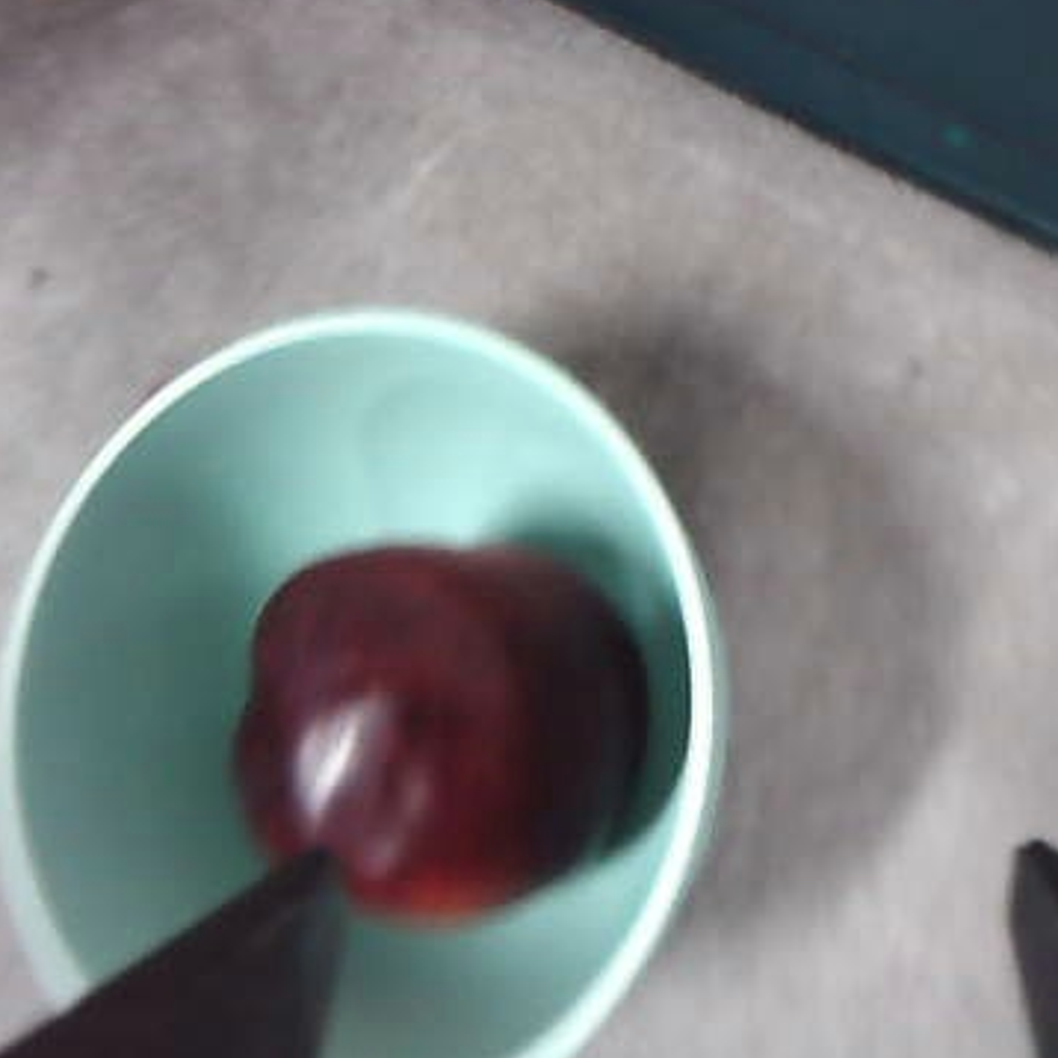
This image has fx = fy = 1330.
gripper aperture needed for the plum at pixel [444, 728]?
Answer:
6.5 centimeters
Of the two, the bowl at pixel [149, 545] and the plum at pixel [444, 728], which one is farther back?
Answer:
the bowl
